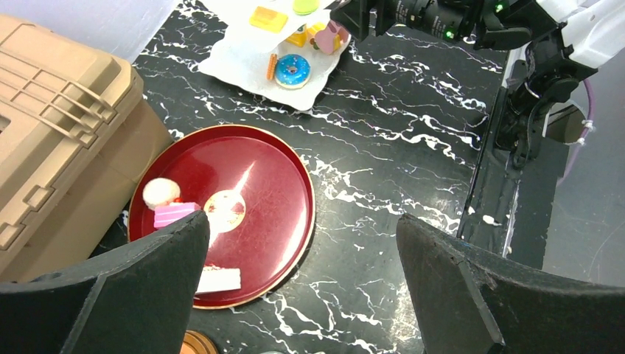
For alignment with the yellow slice near [267, 18], the direction of travel is left.
Distance from the claw tips to the white puff is estimated at 43.4 centimeters.
The forward offset of the yellow slice near [267, 18] from the gripper's fingertips along the gripper's pointing direction is 43.2 centimeters.
